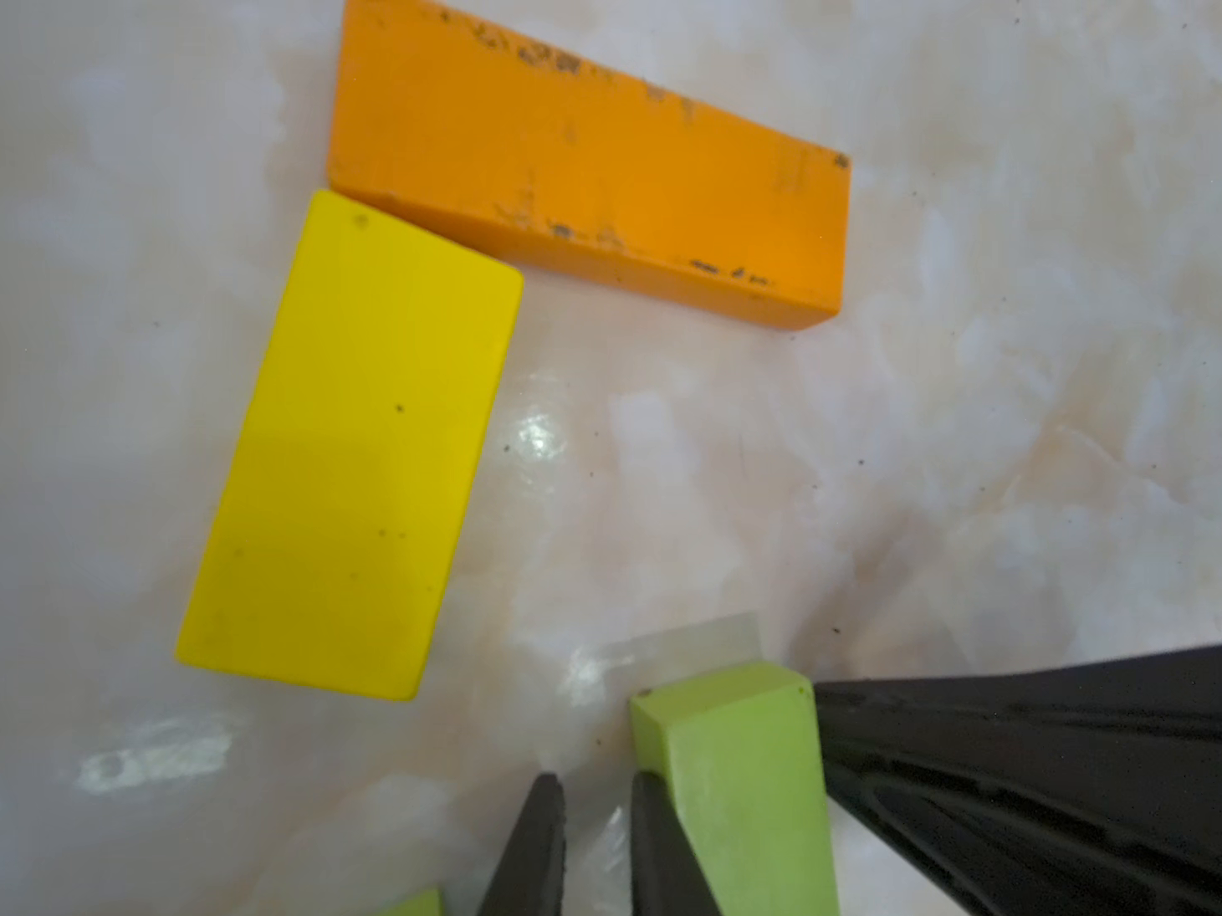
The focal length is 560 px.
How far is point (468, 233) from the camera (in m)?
0.09
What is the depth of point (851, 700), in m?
0.10
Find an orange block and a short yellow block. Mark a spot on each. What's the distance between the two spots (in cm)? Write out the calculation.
Orange block: at (586, 158), depth ≈ 8.7 cm
Short yellow block: at (351, 443), depth ≈ 7.5 cm
Gap in the image plane ≈ 5.2 cm
Depth gap = 8.7 - 7.5 = 1.2 cm
Straight-line distance = sqrt(gap in the image plane^2 + depth gap^2) = sqrt(5.2^2 + 1.2^2) = 5.3 cm
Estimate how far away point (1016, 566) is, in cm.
13.4
